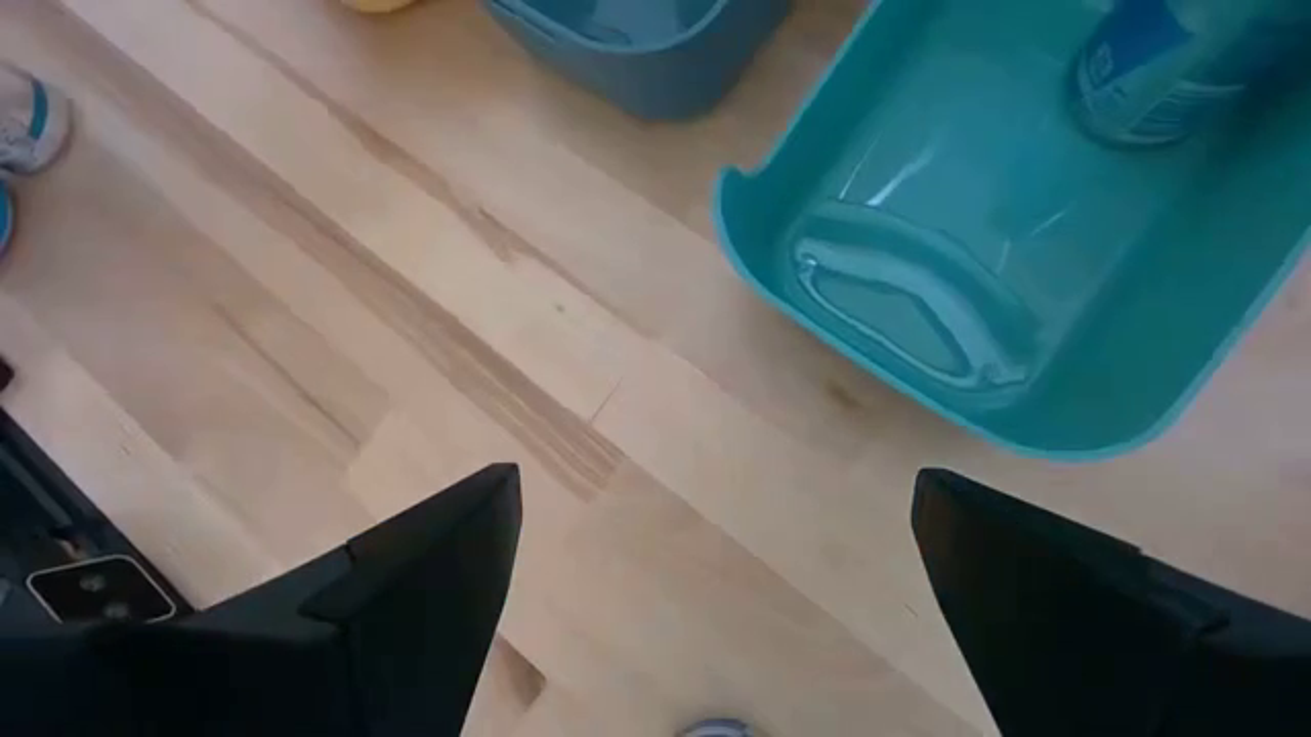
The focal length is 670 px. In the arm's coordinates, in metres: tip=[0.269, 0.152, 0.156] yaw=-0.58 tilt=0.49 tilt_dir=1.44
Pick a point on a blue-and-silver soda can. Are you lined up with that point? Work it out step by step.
Blue-and-silver soda can: at (1172, 58)
Going straight down, the gripper lands at: (774, 450)
Error right in the picture ≈ 0.129 m
Error up in the picture ≈ 0.128 m
Picture right, in the arm's axes = (cos(yaw), sin(yaw)) = (cos(-0.58), sin(-0.58)) = (0.836, -0.548)
Picture up, in the arm's axes = (-sin(yaw), cos(yaw)) = (0.548, 0.836)
Move = error right × picture right + error up × picture up = 0.129 × (0.836, -0.548) + 0.128 × (0.548, 0.836) = (0.178, 0.036) m
Goal = tip + move = (0.269, 0.152) + (0.178, 0.036) = (0.447, 0.188) m
Distance to move = √(0.178² + 0.036²) = 0.182 m
Lined up (within 0.02 m)? 0.182 ≥ 0.02, so no
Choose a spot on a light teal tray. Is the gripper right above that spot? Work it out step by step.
Light teal tray: at (1035, 269)
Going straight down, the gripper lands at: (774, 450)
Error right in the picture ≈ 0.100 m
Error up in the picture ≈ 0.072 m
Picture right, in the arm's axes = (cos(yaw), sin(yaw)) = (cos(-0.58), sin(-0.58)) = (0.836, -0.548)
Picture up, in the arm's axes = (-sin(yaw), cos(yaw)) = (0.548, 0.836)
Move = error right × picture right + error up × picture up = 0.100 × (0.836, -0.548) + 0.072 × (0.548, 0.836) = (0.123, 0.005) m
Goal = tip + move = (0.269, 0.152) + (0.123, 0.005) = (0.392, 0.157) m
Distance to move = √(0.123² + 0.005²) = 0.123 m
Lined up (within 0.02 m)? 0.123 ≥ 0.02, so no
